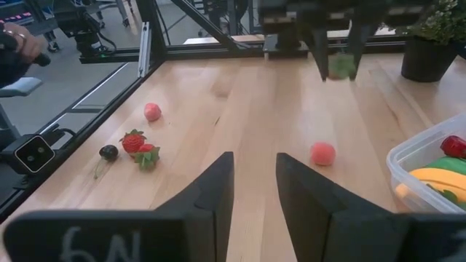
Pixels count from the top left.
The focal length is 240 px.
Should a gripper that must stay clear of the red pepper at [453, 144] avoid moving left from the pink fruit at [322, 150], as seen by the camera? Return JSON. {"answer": "no"}
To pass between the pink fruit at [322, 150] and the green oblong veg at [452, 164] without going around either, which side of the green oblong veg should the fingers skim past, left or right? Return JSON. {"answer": "left"}
